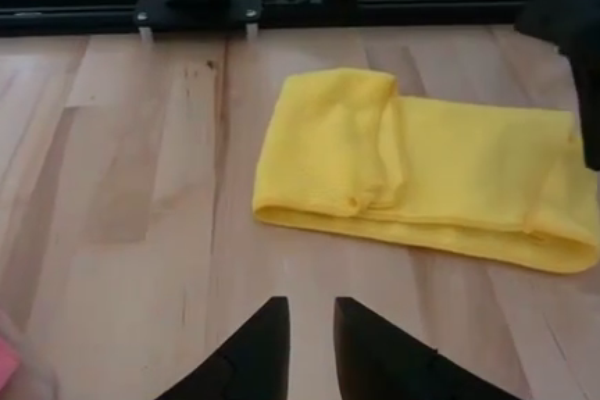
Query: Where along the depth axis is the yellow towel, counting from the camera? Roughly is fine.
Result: around 33 centimeters
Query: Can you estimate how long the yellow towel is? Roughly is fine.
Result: around 24 centimeters
